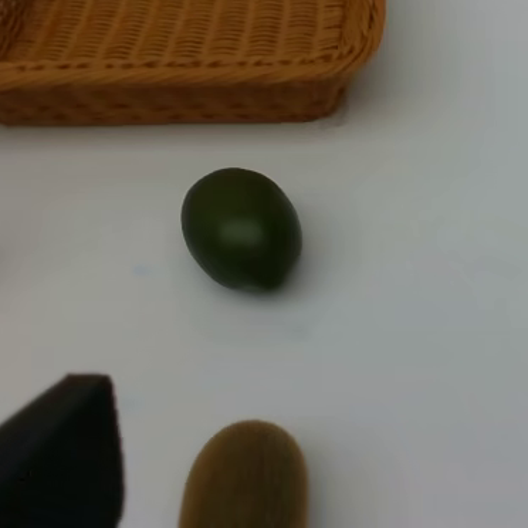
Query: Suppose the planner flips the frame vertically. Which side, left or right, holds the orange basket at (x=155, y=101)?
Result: Left.
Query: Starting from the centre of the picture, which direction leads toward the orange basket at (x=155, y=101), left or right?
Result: Left.
